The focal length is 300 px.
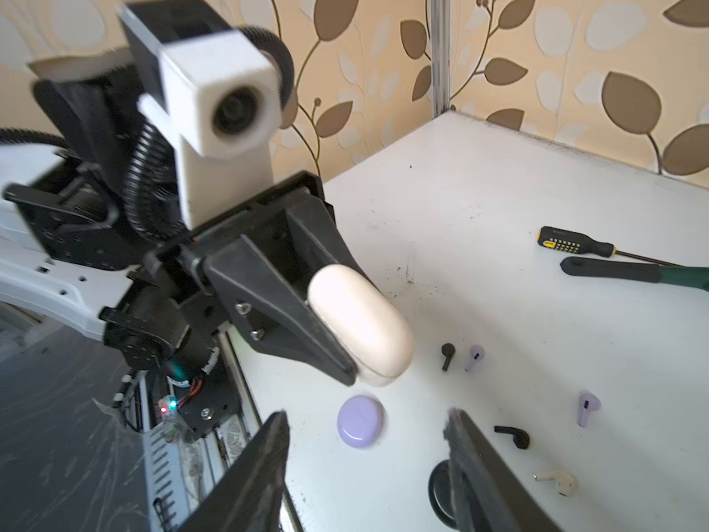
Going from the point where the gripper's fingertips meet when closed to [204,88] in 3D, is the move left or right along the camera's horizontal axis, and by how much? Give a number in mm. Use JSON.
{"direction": "left", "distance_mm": 49}

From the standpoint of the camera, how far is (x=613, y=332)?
0.340 meters

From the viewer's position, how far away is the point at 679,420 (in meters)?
0.277

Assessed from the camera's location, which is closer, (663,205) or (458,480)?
(458,480)

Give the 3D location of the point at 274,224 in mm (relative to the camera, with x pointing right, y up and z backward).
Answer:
(-42, 20, -159)

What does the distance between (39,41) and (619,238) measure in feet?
2.776

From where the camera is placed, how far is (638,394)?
0.978 ft

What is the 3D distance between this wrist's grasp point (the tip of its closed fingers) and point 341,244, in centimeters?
8.3

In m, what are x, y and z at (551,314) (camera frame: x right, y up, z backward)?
(0.251, -0.057, -0.372)

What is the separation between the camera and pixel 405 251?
494 millimetres

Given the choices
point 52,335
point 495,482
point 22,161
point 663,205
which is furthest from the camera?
point 52,335

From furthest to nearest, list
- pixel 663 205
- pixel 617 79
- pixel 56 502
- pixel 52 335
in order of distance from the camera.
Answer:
pixel 52 335
pixel 617 79
pixel 663 205
pixel 56 502

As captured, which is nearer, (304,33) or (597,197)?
(597,197)

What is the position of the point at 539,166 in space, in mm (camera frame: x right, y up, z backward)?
(357, 179, -558)

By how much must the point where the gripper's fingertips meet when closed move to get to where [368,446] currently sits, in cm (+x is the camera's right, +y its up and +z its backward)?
(1.3, -13.5, -23.2)

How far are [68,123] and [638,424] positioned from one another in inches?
19.88

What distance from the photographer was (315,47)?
23.46 inches

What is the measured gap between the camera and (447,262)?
1.511 ft

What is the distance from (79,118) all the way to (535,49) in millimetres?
725

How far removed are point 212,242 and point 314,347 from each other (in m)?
0.068

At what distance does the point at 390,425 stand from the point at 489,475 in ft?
0.973

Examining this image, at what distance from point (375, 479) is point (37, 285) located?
0.366 metres

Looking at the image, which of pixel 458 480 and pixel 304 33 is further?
pixel 304 33

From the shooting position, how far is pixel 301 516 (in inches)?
11.99

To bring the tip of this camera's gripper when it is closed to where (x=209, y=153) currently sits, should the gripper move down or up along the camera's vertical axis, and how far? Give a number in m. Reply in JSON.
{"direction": "up", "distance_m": 0.086}

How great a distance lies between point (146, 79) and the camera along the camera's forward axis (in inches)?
4.29

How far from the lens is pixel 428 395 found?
1.135ft
